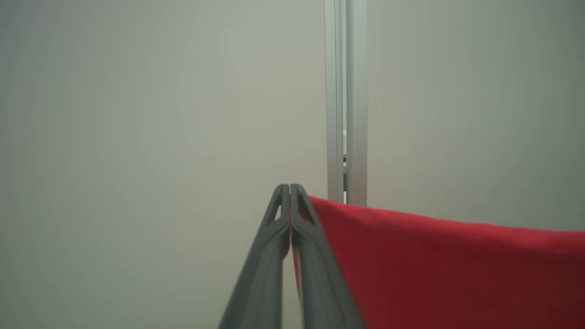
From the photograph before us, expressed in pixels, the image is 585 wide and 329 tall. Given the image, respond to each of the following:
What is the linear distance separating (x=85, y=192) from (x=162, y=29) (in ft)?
0.953

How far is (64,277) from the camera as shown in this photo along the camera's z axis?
35.3 centimetres

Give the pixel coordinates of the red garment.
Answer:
(448, 274)

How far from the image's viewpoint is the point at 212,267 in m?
0.384

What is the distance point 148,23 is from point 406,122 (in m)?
0.468

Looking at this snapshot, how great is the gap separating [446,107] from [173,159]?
49.8 centimetres

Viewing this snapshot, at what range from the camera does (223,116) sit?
1.213ft

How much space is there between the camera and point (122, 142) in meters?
0.352

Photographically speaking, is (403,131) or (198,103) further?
(403,131)

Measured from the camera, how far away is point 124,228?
1.186 ft

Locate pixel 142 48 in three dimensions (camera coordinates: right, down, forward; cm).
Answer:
(-23.8, -19.8, 34.4)

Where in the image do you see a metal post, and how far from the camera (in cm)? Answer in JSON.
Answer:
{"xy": [356, 93], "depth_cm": 39.6}

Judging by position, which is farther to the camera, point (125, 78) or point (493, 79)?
point (493, 79)

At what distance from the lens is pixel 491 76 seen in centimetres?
41.4

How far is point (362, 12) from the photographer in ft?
1.227

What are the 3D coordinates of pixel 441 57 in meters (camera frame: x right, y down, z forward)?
(0.274, -0.213, 0.403)

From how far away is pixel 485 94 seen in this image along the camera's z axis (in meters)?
0.418

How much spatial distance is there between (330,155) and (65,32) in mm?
471
